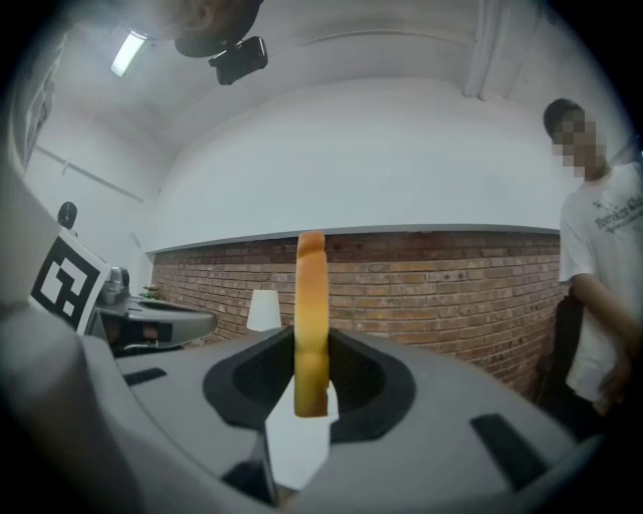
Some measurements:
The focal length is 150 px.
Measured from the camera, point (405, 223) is 59.5 centimeters away.
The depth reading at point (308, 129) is 87.0 centimeters.
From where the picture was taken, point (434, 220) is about 56.1 centimeters away.
